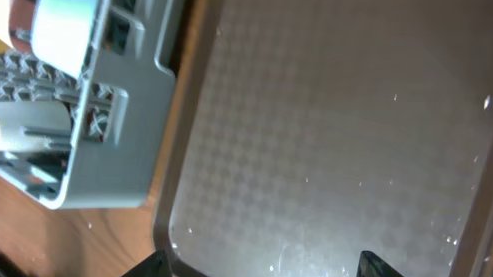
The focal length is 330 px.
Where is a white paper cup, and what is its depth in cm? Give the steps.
Location: (4, 118)
Edges: (22, 102), (22, 151)
Size in pixels = 151 - 102 = 49 px
Physical size ≈ 6.1 cm
Distance = focal length × physical size / size in pixels = 330 × 6.1 / 49 = 41.1 cm
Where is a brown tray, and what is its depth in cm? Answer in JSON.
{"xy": [348, 146], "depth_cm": 27.7}
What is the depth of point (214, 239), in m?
0.340
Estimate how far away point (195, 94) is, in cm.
36.1
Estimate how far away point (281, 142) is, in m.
0.308
